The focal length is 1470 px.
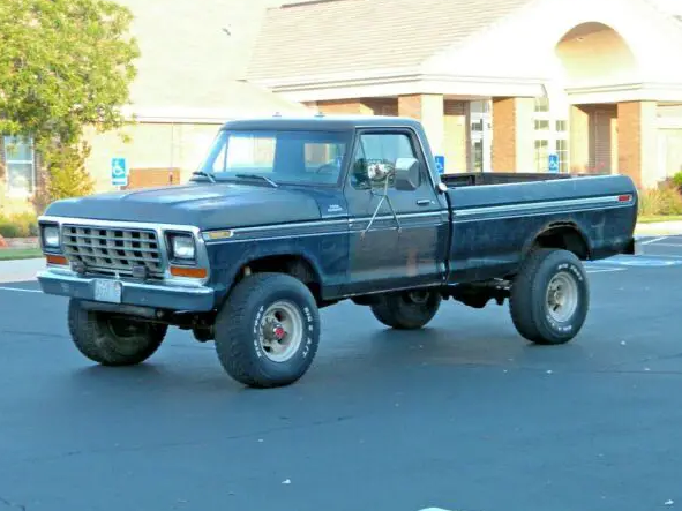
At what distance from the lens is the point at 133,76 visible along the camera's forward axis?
1411 inches

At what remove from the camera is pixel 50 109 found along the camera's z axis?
3216 cm

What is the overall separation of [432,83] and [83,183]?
10.1m

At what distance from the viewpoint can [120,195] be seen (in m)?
12.5

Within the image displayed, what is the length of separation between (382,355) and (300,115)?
2396 mm

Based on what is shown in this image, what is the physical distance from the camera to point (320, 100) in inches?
1717

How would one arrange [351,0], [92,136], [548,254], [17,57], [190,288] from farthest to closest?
[351,0], [92,136], [17,57], [548,254], [190,288]

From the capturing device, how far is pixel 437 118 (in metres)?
40.2

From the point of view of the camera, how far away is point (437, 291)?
1422cm

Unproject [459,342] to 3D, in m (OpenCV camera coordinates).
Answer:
(1.21, 0.88, 14.89)

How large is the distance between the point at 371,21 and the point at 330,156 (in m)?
32.5

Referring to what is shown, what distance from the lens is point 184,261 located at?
11700mm

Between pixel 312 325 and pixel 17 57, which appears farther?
pixel 17 57

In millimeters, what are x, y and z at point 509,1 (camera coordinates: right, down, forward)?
(4864, -7329, 42378)

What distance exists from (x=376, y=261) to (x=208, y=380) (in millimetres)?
1822

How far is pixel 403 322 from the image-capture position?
15.7 metres

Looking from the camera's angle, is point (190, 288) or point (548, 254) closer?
point (190, 288)

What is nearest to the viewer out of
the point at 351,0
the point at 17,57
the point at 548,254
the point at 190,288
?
the point at 190,288

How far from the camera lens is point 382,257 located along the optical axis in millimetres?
12991

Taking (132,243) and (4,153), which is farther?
(4,153)

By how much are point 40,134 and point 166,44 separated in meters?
11.9

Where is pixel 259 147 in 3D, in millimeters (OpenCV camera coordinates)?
(-749, -992, 13427)

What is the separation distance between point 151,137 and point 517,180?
24.5m
